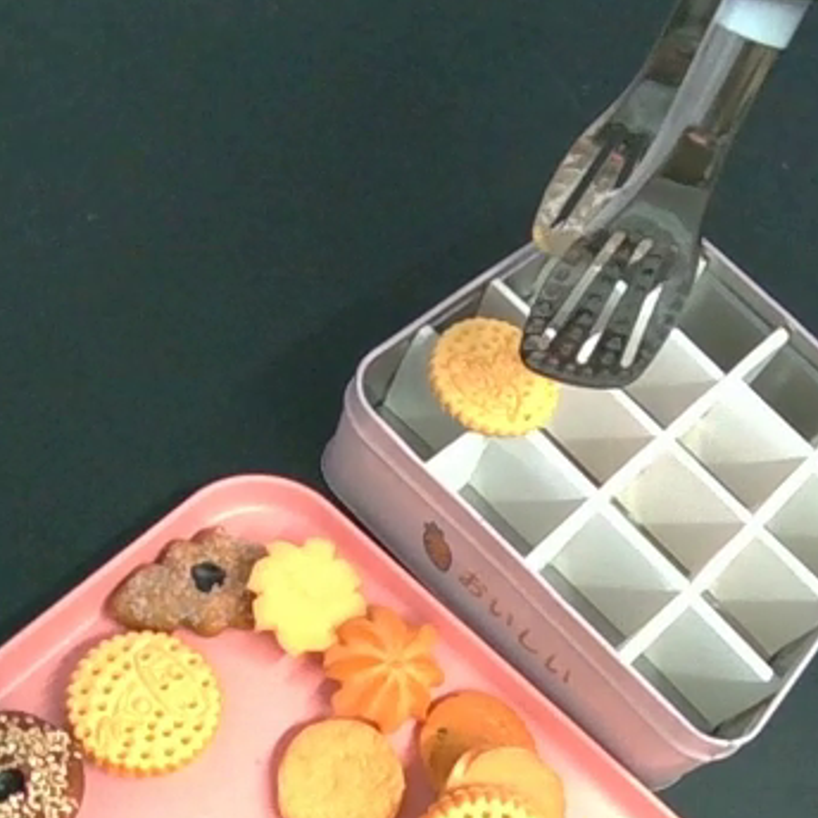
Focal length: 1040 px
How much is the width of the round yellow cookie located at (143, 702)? 4.6cm.
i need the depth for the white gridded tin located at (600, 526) 36.8cm.
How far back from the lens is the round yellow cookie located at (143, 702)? 32.1cm.
